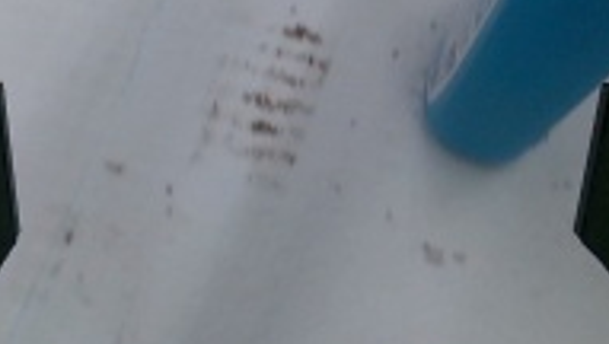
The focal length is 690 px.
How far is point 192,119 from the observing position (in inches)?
10.86

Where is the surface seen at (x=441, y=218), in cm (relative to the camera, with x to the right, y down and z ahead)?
(5.1, 1.7, 27.3)

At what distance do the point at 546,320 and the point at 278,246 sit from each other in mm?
100

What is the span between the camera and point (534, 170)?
0.924 feet

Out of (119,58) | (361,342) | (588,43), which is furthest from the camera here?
(119,58)

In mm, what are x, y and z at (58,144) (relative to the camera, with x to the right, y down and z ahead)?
(-98, -11, 268)

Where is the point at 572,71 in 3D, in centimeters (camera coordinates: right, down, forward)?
(7.4, -2.9, 19.9)

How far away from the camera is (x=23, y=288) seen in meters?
0.252

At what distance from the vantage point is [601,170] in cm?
10.8

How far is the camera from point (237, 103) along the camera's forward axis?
0.279 m

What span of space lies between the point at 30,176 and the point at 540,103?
186mm

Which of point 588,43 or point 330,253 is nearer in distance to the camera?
point 588,43

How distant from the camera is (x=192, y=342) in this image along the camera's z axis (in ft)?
0.828

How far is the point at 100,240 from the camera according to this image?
0.850 ft

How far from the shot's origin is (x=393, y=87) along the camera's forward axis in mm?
287

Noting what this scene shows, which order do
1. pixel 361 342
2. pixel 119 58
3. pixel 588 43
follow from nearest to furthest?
pixel 588 43 → pixel 361 342 → pixel 119 58

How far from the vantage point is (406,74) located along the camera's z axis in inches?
11.38

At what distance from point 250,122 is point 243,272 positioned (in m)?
0.059

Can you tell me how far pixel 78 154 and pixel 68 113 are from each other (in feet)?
0.060

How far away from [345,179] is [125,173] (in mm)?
86

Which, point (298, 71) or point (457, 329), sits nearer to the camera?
point (457, 329)

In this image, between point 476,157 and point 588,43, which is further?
point 476,157
